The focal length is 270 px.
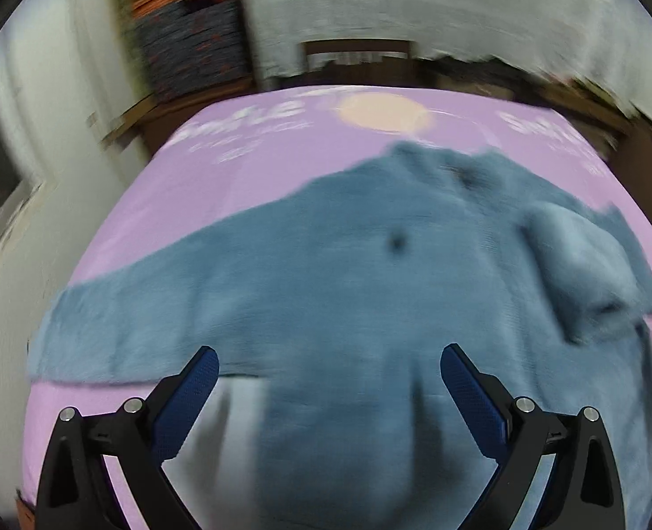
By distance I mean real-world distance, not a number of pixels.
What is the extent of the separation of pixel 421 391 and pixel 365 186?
168 mm

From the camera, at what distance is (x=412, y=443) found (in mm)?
114

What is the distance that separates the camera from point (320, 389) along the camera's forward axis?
13.1 centimetres

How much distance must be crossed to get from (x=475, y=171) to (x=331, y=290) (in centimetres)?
18.4

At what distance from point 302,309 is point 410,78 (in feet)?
2.781

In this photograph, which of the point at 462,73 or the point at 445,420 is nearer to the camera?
the point at 445,420

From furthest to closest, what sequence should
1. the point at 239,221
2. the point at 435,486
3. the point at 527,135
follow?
1. the point at 527,135
2. the point at 239,221
3. the point at 435,486

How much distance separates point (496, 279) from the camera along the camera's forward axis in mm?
171

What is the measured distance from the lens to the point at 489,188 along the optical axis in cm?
22.0

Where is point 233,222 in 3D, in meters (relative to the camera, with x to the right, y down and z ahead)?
(-0.079, -0.037, 0.223)

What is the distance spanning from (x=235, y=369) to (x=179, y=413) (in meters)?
0.078

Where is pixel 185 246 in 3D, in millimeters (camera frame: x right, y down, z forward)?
(-120, -17, 212)

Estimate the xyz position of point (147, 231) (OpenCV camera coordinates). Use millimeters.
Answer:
(-197, -38, 253)

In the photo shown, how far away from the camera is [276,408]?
0.409ft

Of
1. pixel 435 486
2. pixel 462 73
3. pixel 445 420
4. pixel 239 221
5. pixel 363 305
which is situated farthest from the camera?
pixel 462 73

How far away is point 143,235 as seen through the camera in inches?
9.83

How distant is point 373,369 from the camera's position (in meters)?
0.140

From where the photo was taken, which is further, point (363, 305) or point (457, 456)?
point (363, 305)

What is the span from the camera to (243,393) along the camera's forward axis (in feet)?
0.478

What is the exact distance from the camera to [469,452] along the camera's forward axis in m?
0.105

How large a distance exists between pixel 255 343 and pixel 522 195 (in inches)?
10.85

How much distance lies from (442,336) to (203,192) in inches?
11.03

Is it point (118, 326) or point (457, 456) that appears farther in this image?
point (118, 326)
